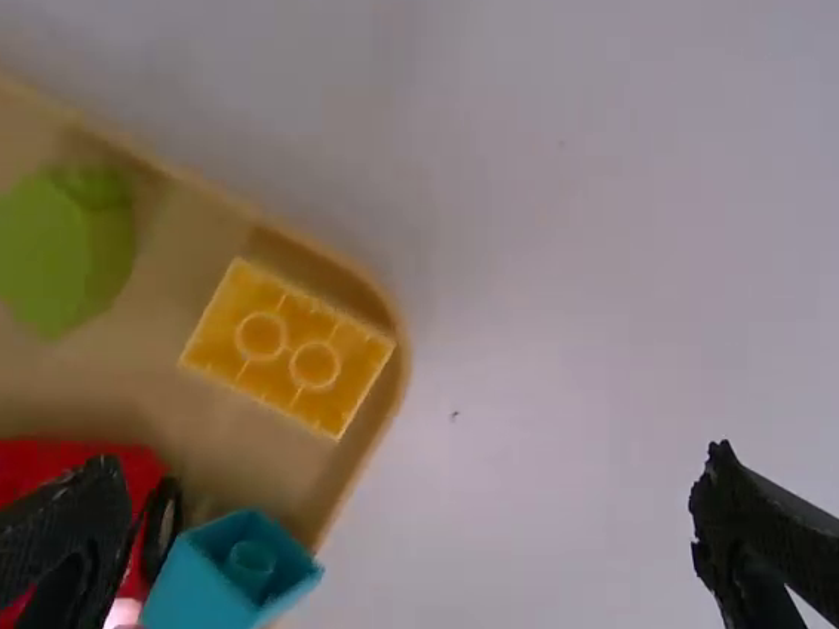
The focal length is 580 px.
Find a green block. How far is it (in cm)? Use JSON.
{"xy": [52, 248], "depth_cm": 13.6}
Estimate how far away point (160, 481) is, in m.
0.168
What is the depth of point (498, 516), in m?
0.196
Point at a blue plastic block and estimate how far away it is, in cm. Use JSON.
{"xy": [212, 585], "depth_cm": 15.2}
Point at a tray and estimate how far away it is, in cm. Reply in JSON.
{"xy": [107, 381], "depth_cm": 17.4}
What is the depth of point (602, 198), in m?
0.181
